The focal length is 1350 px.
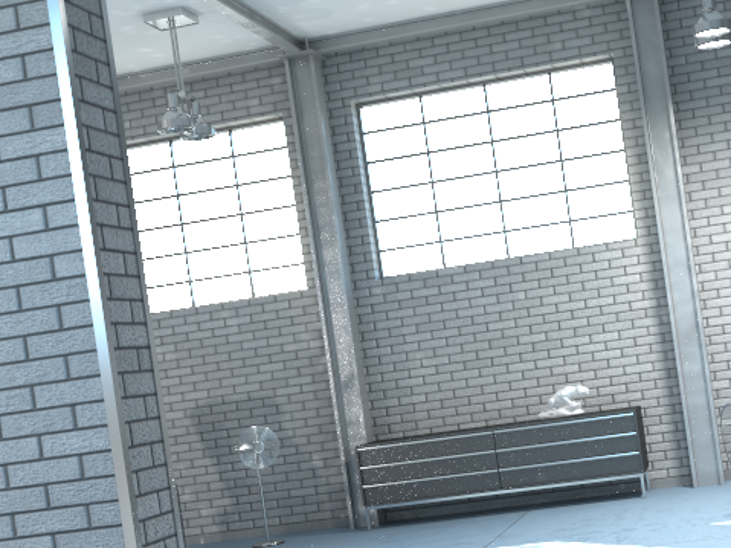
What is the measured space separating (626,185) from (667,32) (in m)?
1.24

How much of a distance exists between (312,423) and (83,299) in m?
7.56

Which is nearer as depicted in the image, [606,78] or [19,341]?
[19,341]

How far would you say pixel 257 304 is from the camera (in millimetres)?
11595

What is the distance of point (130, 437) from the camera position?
3974 mm

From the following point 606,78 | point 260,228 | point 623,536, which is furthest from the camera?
point 260,228

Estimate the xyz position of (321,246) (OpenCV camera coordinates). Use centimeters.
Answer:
(-35, -22, 1123)

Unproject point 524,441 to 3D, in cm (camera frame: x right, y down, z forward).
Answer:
(123, 130, 1039)

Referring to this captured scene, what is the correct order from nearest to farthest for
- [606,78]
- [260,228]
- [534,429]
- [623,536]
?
[623,536]
[534,429]
[606,78]
[260,228]

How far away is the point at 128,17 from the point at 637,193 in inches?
160

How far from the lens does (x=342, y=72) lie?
11.5 metres

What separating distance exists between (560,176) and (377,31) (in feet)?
6.19

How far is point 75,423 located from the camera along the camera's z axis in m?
3.95

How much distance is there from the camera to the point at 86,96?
408 centimetres

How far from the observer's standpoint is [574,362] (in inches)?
426

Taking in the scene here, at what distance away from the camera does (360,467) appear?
10.7m

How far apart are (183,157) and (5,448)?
818 cm

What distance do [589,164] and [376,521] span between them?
3.40m

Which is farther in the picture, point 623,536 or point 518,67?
point 518,67

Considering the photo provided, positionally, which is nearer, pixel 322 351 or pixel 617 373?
pixel 617 373

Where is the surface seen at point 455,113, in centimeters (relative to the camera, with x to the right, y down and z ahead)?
(76, -133, 1138)

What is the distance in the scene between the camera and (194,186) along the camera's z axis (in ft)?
39.4

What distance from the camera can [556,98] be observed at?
11127 millimetres
